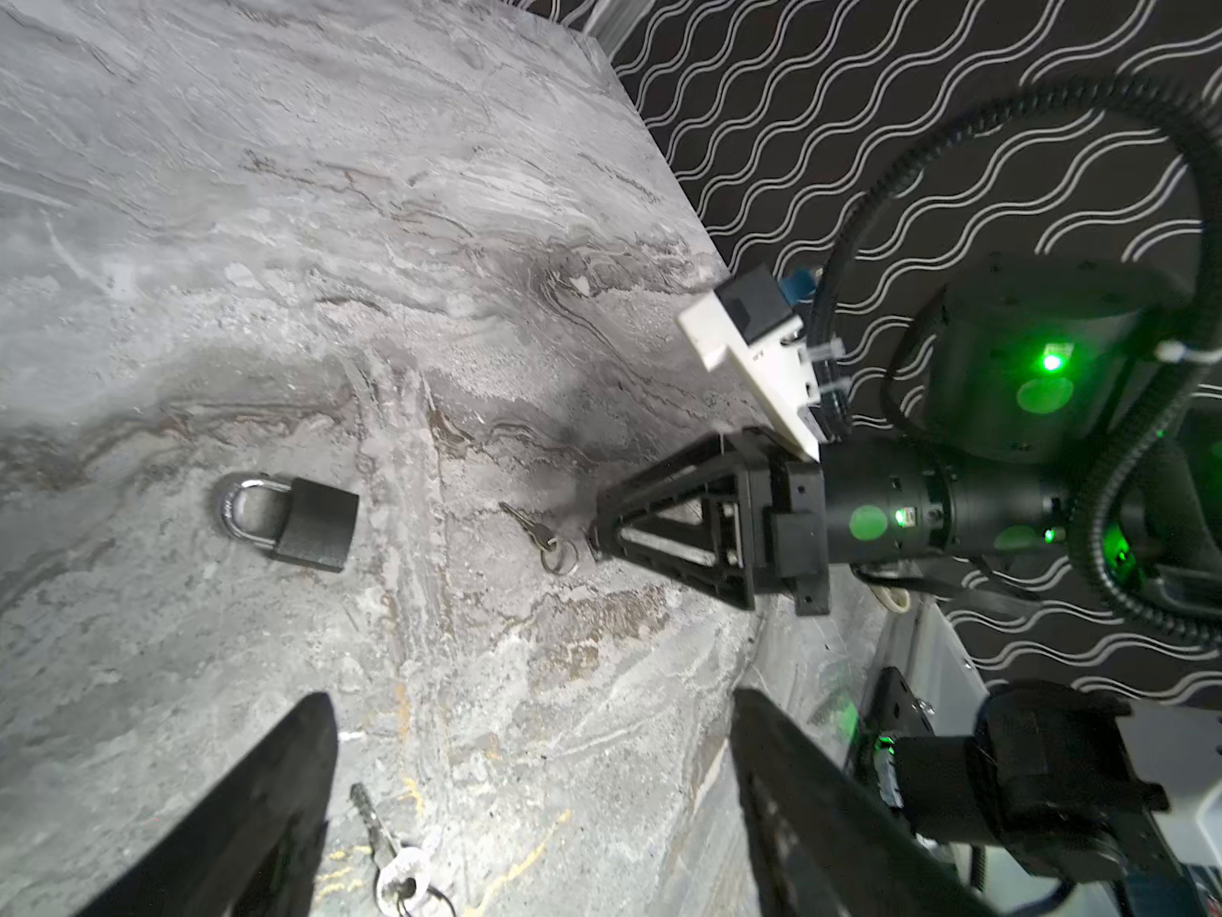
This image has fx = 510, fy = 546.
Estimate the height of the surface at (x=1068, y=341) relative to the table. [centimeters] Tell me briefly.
The surface at (x=1068, y=341) is 22.3 centimetres above the table.
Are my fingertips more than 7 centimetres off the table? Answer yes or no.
yes
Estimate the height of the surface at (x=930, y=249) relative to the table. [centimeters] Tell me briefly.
The surface at (x=930, y=249) is 16.7 centimetres above the table.
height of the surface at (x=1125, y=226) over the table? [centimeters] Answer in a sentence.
Measured up from the table, the surface at (x=1125, y=226) is at 28.4 centimetres.
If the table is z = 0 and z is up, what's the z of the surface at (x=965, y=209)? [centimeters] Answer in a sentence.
Relative to the table, the height of the surface at (x=965, y=209) is 20.5 centimetres.
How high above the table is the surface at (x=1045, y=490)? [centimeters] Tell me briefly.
The surface at (x=1045, y=490) is 19.3 centimetres above the table.
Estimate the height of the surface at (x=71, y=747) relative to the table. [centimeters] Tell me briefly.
The surface at (x=71, y=747) is 0.0 centimetres above the table.
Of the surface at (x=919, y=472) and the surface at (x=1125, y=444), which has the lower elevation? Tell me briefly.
The one that's lower is the surface at (x=919, y=472).
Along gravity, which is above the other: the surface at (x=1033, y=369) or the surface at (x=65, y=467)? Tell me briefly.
The one that's higher is the surface at (x=1033, y=369).
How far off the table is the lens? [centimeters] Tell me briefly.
The lens's height over the table is 22.8 centimetres.
